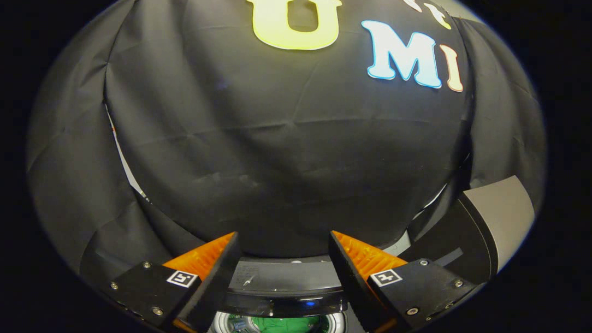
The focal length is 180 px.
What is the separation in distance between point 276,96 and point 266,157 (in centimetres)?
22.7

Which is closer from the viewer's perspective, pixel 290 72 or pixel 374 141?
pixel 290 72

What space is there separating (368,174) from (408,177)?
24.3 cm

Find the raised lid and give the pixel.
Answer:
[486,227]

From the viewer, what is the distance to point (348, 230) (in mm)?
831

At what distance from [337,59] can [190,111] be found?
493 millimetres

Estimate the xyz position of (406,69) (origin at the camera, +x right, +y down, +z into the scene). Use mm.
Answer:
(423, -416, 482)

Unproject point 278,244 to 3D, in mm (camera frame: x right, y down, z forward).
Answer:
(-79, 429, 783)

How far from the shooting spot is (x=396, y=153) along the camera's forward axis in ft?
2.160

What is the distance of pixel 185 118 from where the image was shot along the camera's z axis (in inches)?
16.95

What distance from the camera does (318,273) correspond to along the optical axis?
0.277 metres

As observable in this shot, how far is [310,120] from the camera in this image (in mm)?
554

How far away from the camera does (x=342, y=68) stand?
1.601 ft

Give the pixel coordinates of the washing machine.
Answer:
(284, 293)

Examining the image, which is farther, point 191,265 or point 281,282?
point 281,282

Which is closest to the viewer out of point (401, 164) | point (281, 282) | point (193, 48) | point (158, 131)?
point (281, 282)

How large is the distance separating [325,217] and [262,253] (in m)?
0.382

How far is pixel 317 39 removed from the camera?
425 millimetres

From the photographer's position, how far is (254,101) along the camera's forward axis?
0.484m
